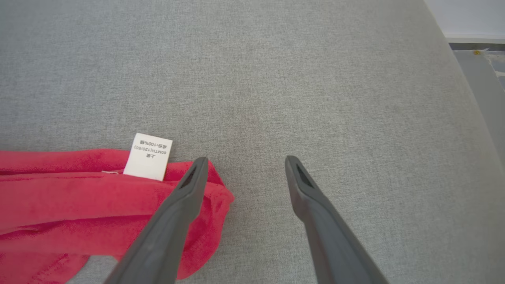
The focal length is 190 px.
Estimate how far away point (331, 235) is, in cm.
6.5
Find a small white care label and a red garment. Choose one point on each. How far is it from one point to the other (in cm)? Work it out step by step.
Small white care label: at (148, 159), depth ≈ 13.8 cm
Red garment: at (77, 209), depth ≈ 11.1 cm
Offset across the image ≈ 4.2 cm
Depth offset = 13.8 − 11.1 = 2.7 cm
Straight-line distance = √(offset across the image² + depth offset²) = √(4.2² + 2.7²) = 5.0 cm
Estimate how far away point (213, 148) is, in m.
0.162
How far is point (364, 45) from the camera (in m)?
0.203
